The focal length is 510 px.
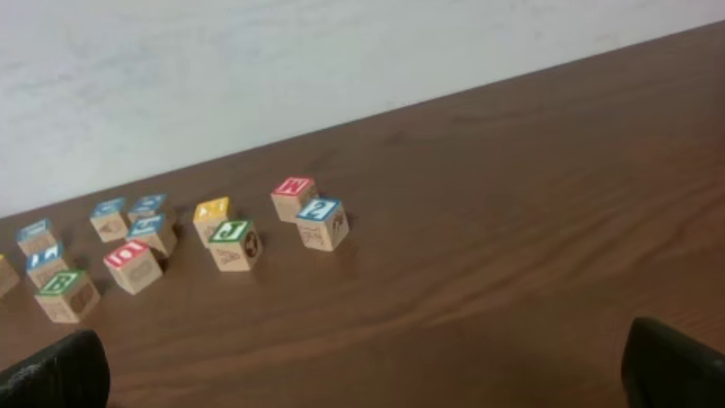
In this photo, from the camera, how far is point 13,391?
0.071 meters

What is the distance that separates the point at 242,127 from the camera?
1.999 feet

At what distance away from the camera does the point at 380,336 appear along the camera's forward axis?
32.7cm

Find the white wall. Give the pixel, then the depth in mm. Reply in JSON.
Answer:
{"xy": [297, 16], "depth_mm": 556}

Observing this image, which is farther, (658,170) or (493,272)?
(658,170)

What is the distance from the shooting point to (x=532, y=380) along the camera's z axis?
10.90 inches

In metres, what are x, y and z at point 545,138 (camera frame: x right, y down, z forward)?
(0.175, -0.063, 0.489)

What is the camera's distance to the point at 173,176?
0.608 metres

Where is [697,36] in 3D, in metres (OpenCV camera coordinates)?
(0.407, -0.203, 0.613)

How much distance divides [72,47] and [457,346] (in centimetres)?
50.0

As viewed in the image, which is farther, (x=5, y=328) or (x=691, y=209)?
(x=5, y=328)

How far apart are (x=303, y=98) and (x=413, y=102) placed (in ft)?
0.445

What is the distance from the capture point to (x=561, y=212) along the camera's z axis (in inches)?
15.41

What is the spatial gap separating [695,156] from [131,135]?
0.574 m

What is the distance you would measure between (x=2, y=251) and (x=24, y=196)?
93 millimetres

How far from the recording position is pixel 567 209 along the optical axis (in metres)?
0.391

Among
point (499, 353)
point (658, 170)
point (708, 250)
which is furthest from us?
point (658, 170)

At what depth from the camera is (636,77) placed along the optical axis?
55.7 centimetres
